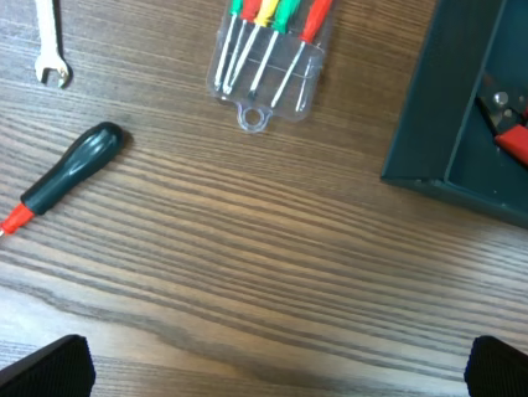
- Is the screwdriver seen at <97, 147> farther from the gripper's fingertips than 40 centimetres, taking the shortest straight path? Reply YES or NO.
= NO
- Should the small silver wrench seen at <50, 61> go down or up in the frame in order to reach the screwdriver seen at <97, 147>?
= down
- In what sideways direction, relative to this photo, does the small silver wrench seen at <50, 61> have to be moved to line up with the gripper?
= right
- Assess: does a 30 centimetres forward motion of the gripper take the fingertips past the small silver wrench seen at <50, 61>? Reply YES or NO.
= YES
